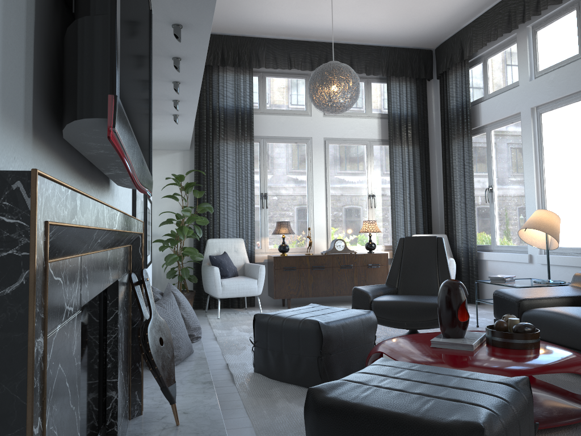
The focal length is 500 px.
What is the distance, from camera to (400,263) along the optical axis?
425 cm

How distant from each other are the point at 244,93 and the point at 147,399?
451 centimetres

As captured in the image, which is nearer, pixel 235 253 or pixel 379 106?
pixel 235 253

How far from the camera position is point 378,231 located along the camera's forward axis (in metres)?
6.04

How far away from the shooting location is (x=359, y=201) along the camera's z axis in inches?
257

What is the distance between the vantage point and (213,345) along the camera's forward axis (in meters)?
3.94

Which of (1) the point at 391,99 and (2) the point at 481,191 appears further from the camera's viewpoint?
(1) the point at 391,99

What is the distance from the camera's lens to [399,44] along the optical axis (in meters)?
6.59

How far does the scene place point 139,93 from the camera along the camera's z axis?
1266 millimetres

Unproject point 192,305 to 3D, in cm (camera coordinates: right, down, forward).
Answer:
(-106, 116, 540)

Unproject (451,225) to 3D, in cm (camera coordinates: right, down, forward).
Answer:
(203, 35, 636)

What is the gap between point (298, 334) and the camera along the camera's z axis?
9.30 ft

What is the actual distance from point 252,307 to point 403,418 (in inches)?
184

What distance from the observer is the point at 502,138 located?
5622 millimetres

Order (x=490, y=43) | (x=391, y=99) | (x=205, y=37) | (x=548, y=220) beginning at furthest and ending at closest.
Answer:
(x=391, y=99)
(x=490, y=43)
(x=548, y=220)
(x=205, y=37)

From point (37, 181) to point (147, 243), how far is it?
124 inches

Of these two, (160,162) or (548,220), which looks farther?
(160,162)

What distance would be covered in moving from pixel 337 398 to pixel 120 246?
32.0 inches

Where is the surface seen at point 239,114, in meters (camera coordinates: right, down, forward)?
(-0.62, -1.01, 6.09)

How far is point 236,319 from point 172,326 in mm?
2392

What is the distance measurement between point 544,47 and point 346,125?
2.44 meters

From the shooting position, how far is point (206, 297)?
5811 millimetres

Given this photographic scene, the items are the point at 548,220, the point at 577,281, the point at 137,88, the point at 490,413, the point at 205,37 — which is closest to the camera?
the point at 137,88
